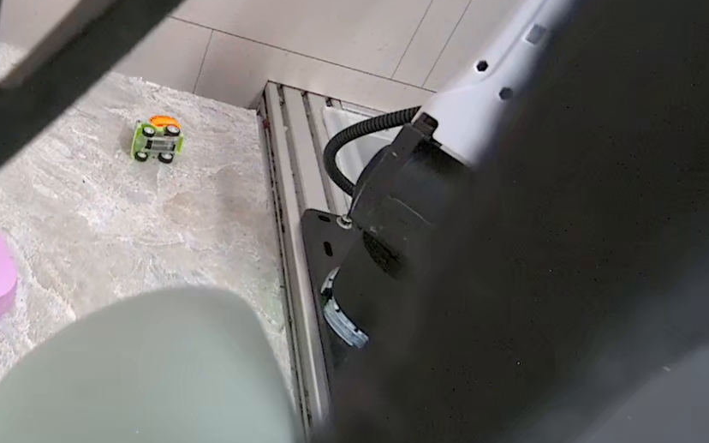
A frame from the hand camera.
(1) how far away is the spot at pixel column 157, row 2 from the camera in this shot
Give it in mm. Tell me briefly.
Solution: 95 mm from the camera.
(2) What's the z-distance of the spot at pixel column 334, row 207 from the camera in mm? Answer in a sentence.
Solution: I'd estimate 536 mm.
(3) how far is the spot at pixel column 68, row 104 from the spot at pixel column 282, row 17 in real life
Give it in mm. Tell me briefly.
Solution: Somewhere around 573 mm.
